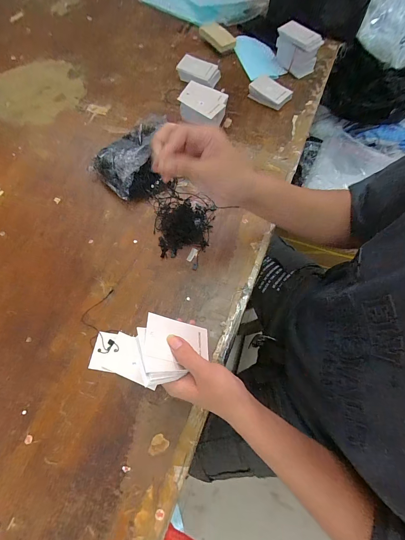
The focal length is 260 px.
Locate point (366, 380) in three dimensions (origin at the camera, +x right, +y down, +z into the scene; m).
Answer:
(0.165, 0.111, 0.265)

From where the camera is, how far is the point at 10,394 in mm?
350

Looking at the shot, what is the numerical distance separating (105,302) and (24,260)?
6.22 inches

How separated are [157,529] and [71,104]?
0.735 metres

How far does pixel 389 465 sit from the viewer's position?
0.754 feet

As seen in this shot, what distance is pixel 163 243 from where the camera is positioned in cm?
43.8

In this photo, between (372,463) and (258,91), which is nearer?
(372,463)

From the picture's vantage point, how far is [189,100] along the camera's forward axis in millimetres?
491

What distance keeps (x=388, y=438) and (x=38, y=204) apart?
57.9cm

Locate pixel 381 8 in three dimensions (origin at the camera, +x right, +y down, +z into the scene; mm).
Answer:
(598, -873, 881)

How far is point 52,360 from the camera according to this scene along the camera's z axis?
36.6 centimetres

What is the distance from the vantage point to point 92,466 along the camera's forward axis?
12.54 inches

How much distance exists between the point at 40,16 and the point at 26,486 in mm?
984

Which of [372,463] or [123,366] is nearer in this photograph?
[372,463]

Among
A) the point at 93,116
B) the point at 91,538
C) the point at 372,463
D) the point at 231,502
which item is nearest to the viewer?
the point at 372,463

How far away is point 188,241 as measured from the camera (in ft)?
1.429

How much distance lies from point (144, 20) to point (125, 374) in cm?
88.5

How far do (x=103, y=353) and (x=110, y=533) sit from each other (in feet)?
0.638

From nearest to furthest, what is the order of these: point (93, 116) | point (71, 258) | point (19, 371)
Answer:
point (19, 371) < point (71, 258) < point (93, 116)

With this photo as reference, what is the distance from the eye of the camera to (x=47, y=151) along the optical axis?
20.55 inches

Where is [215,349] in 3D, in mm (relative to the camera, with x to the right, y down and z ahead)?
(18, 112, 372)

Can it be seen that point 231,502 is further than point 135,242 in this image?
Yes

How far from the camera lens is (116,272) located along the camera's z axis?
41.8 centimetres
